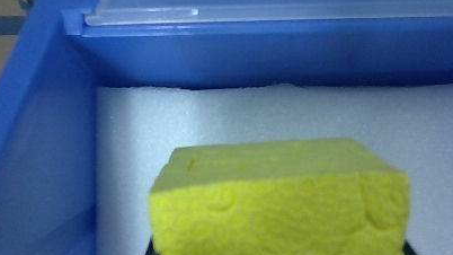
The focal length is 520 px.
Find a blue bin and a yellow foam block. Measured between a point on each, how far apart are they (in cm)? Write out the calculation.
Blue bin: pixel (10, 228), depth: about 15.4 cm
Yellow foam block: pixel (278, 230), depth: about 11.8 cm
Gap across the image: about 7.7 cm
Depth gap = 15.4 - 11.8 = 3.6 cm
Distance = sqrt(gap across the image^2 + depth gap^2) = sqrt(7.7^2 + 3.6^2) = 8.5 cm
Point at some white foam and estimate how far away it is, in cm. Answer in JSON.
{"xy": [422, 129], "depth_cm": 22.1}
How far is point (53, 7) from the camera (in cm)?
19.8
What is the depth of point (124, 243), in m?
0.222
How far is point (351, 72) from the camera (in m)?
0.220
